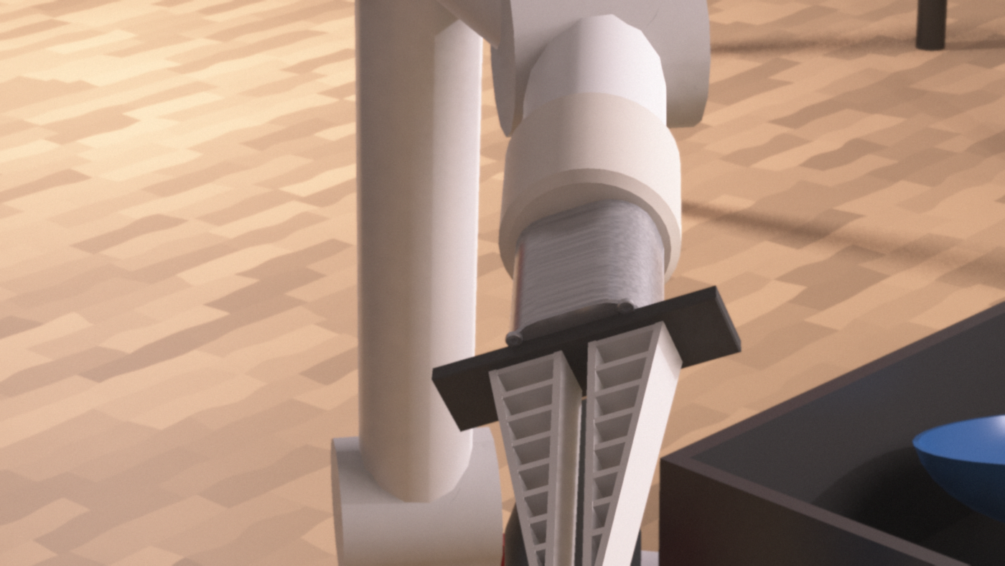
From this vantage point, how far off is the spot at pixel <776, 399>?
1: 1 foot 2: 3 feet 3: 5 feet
3
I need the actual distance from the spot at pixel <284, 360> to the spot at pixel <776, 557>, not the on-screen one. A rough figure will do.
2 feet.
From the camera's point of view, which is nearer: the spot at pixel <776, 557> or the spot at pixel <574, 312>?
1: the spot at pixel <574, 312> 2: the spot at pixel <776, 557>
1
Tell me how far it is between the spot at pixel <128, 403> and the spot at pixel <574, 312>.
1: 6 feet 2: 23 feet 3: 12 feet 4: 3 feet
4
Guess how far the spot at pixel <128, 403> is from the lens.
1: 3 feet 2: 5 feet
2
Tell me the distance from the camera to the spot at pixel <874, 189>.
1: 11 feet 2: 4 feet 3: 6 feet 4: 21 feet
3
